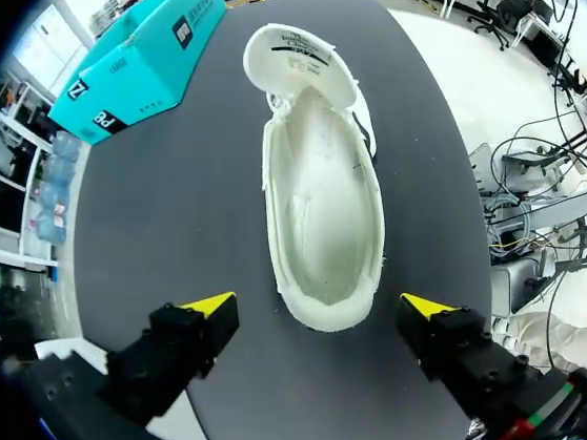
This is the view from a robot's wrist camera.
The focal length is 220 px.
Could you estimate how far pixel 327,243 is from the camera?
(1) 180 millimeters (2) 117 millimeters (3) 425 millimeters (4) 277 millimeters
1

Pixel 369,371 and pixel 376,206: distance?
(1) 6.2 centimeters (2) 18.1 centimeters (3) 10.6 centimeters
2

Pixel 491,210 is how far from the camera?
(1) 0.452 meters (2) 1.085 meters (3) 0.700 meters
3

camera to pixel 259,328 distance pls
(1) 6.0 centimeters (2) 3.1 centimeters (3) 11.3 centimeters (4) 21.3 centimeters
4

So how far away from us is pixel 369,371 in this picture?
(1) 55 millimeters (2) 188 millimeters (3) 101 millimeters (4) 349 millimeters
2

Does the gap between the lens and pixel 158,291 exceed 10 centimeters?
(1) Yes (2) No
1

